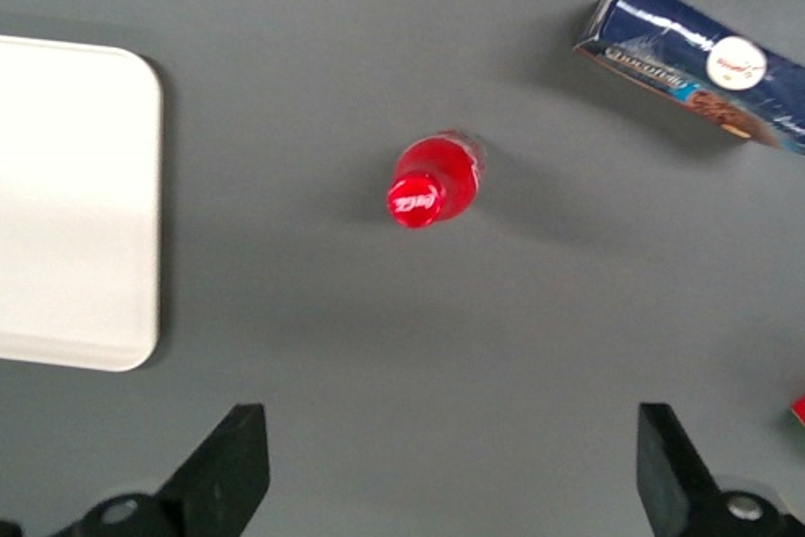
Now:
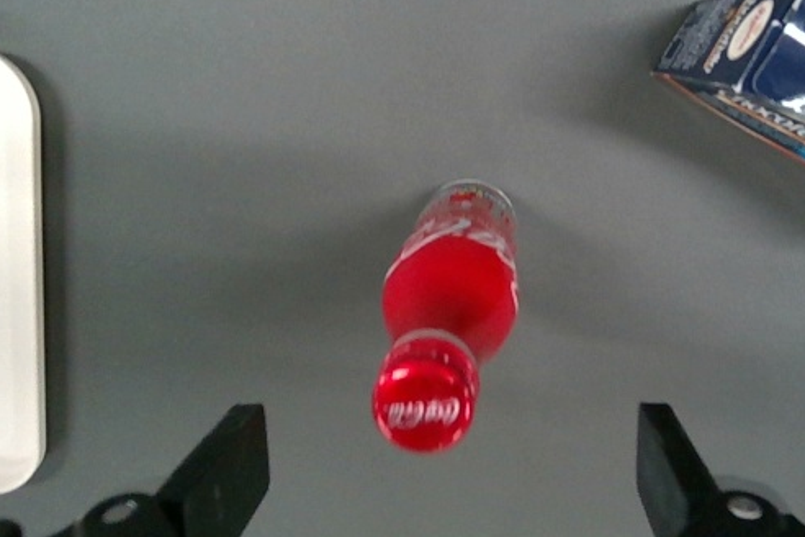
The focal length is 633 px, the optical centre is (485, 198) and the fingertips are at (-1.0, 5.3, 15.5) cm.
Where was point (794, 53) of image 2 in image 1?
[623, 16]
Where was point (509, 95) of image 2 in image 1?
[476, 68]
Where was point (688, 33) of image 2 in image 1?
[591, 19]
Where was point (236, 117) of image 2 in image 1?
[293, 91]
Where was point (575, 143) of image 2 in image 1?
[523, 99]
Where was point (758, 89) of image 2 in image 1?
[606, 37]
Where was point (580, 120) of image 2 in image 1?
[525, 83]
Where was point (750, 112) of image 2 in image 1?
[628, 64]
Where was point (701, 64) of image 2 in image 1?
[589, 33]
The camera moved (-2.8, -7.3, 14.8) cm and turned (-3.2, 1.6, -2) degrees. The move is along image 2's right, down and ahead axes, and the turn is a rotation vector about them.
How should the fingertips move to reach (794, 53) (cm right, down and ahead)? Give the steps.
In image 1: (623, 16)
Lens distortion: small
With the camera's turn undone = (623, 16) rotated by (3.2, -1.6, 2) degrees = (614, -17)
Shift in x = 614 - 794 = -180 px
Pixels from centre = 614 - 485 = 129 px
Depth = (focal length * move right - pixels from centre * move ahead) / shift = (633 * (-2.8) - 129 * 14.8) / (-180) = (-1772.4 - 1909.2) / (-180) = -3681.6 / (-180) = 20.5 cm
Right of the camera = (x - centre x) * depth / focal length = (794 - 485) * 20.5 / 633 = 10.0 cm
Down from the camera = (y - centre y) * depth / focal length = (53 - 198) * 20.5 / 633 = -4.7 cm
From the fingertips = (right, down, depth) - fingertips = (10.0, -4.7, 20.5) - (-1.0, 5.3, 15.5) = (11.0, -10.0, 5.0) cm
Would closing now pinch that exact spot? no
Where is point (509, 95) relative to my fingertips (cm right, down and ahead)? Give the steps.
In image 1: (476, 68)
Lens distortion: small
With the camera's turn undone = (476, 68) rotated by (3.2, -1.6, 2) degrees = (463, 30)
Shift in y = 30 - 95 = -65 px
Pixels from centre = 30 - 198 = -168 px
Depth = (focal length * move down - pixels from centre * move ahead) / shift = (633 * (-7.3) - (-168) * 14.8) / (-65) = (-4620.9 - (-2486.4)) / (-65) = -2134.5 / (-65) = 32.8 cm
Right of the camera = (x - centre x) * depth / focal length = (509 - 485) * 32.8 / 633 = 1.2 cm
Down from the camera = (y - centre y) * depth / focal length = (95 - 198) * 32.8 / 633 = -5.3 cm
From the fingertips = (right, down, depth) - fingertips = (1.2, -5.3, 32.8) - (-1.0, 5.3, 15.5) = (2.2, -10.6, 17.3) cm
Would closing now pinch that exact spot? no
